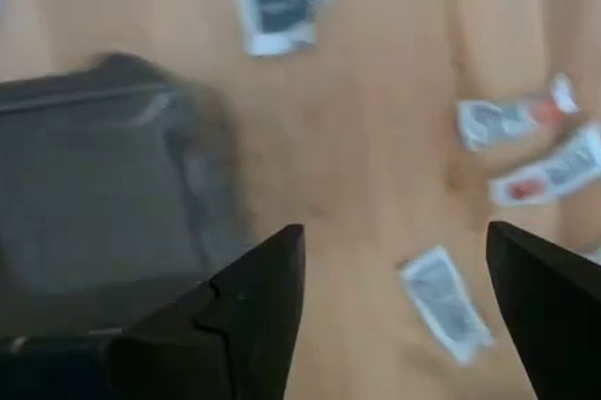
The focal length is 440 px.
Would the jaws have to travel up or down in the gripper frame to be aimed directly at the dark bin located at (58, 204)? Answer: down
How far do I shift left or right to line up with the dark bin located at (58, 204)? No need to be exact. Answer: 16 centimeters left
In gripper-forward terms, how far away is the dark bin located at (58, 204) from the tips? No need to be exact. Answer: 10 centimeters
